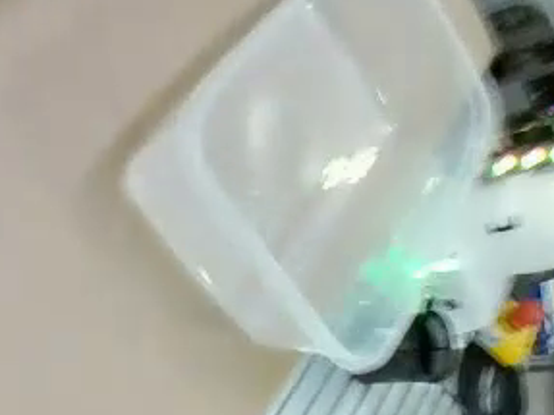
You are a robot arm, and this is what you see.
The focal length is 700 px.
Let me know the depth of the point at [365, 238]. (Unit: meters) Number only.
0.613
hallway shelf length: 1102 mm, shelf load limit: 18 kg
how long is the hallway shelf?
the hallway shelf is 1102 mm long.
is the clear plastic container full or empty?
empty
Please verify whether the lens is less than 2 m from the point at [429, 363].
Yes
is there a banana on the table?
no, there isn't one
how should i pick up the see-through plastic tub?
grip it gently by the rim so the thin plastic doesn't bend.
